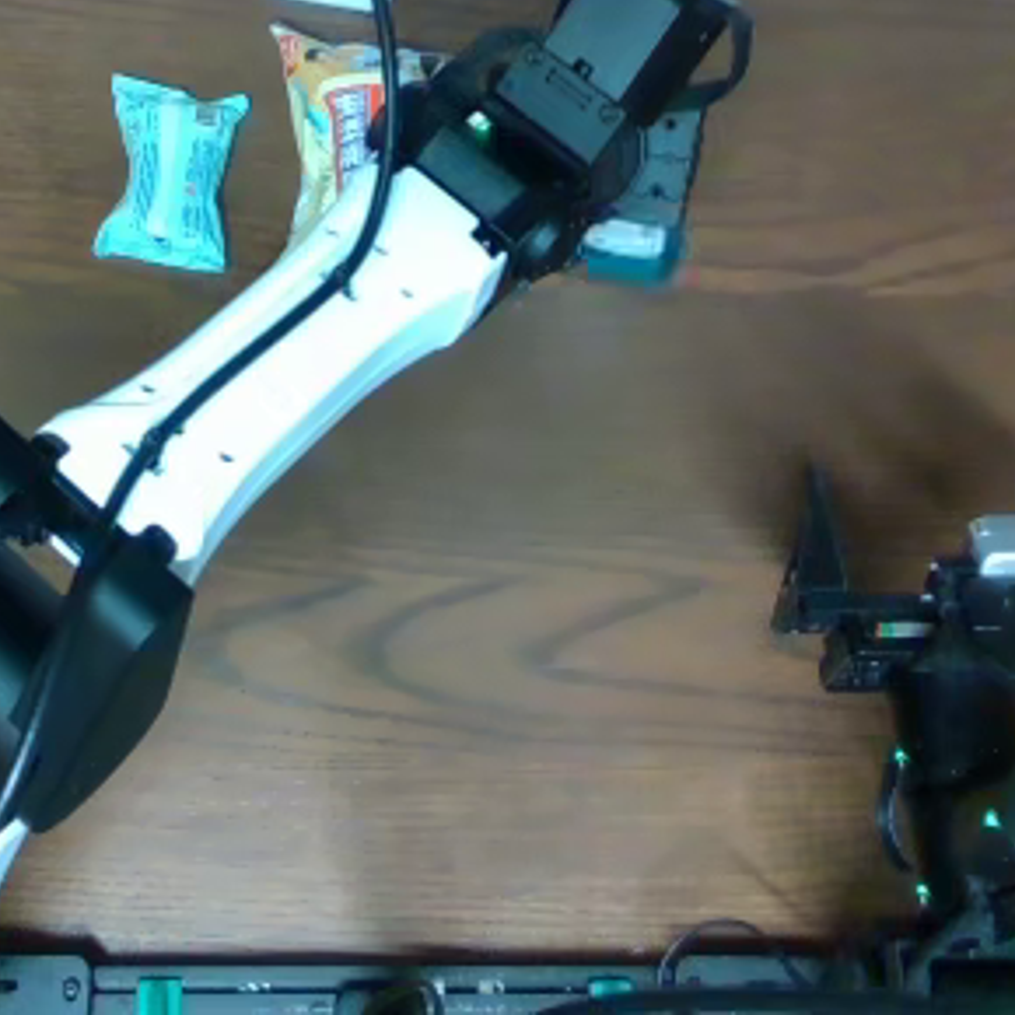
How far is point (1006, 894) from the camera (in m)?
0.620
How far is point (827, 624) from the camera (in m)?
0.725
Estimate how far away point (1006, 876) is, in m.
0.615
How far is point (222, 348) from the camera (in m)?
0.504
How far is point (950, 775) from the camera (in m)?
0.677
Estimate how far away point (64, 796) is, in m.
0.495
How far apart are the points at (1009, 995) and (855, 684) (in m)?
0.150
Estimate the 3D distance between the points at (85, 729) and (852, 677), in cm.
41.0
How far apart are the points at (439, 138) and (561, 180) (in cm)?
4.6
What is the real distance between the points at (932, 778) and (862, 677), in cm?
6.0
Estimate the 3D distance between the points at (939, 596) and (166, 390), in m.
0.392
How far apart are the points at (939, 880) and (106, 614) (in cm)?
41.3
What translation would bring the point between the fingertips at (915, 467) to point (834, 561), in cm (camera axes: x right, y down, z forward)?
-5.4, 4.0, -4.7
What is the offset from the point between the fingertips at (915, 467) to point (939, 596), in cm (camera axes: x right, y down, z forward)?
-1.3, 5.3, -6.3
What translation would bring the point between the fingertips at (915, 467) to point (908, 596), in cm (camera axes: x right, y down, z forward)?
-2.6, 5.4, -6.2
